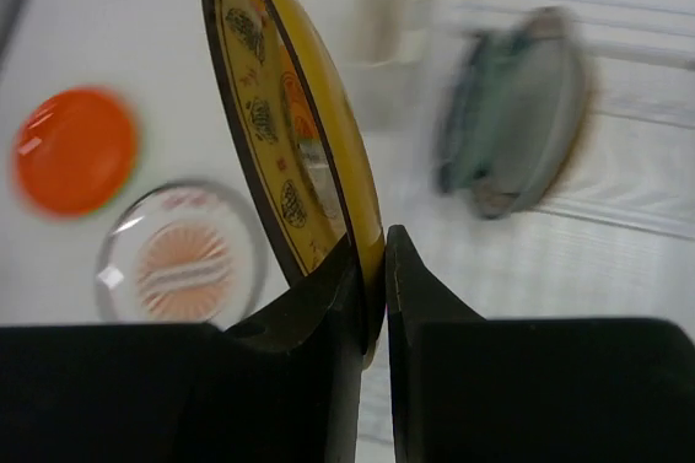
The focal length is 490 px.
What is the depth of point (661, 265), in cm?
44.8
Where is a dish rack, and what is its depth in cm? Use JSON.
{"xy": [645, 229], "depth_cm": 45.7}
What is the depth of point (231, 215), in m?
0.498
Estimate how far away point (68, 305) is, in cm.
51.6
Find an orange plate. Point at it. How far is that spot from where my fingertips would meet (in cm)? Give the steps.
Where the fingertips would meet: pixel (378, 234), depth ~ 14.9 cm
Orange plate: pixel (75, 152), depth ~ 54.5 cm
Ahead = object depth - fingertip depth = 54.5 - 14.9 = 39.6 cm
Right of the fingertips ~ -35.7 cm
Down from the fingertips ~ -4.1 cm
Straight-line distance = sqrt(ahead**2 + right**2 + down**2) = sqrt(39.6**2 + (-35.7)**2 + (-4.1)**2) = 53.5 cm
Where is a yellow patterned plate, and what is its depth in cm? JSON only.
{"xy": [296, 167], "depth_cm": 18.4}
